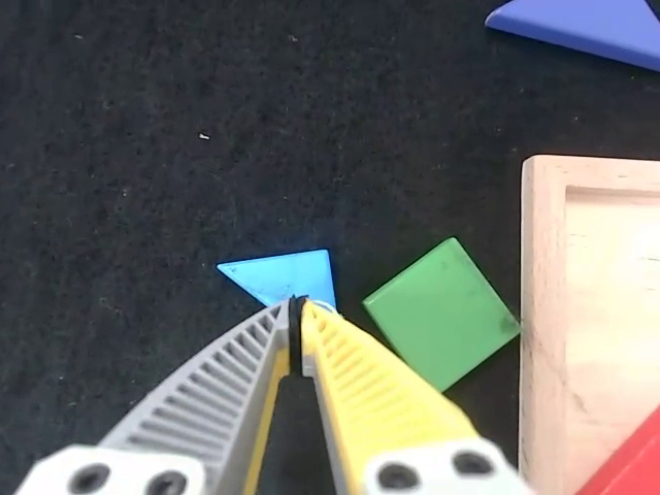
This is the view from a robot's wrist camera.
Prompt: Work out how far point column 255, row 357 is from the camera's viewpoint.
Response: 10.5 cm

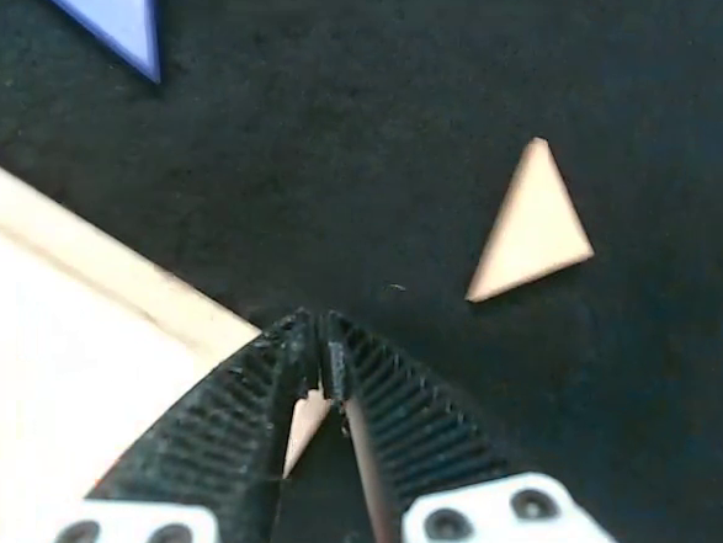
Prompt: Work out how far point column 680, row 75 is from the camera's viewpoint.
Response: 16.6 cm

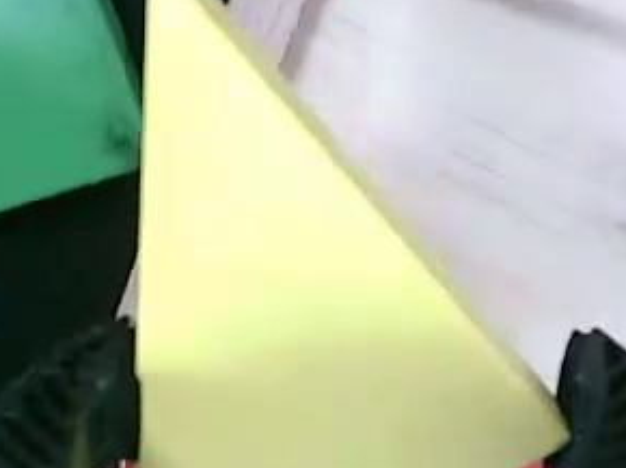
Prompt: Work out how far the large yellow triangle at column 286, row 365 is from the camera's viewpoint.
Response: 11.7 cm

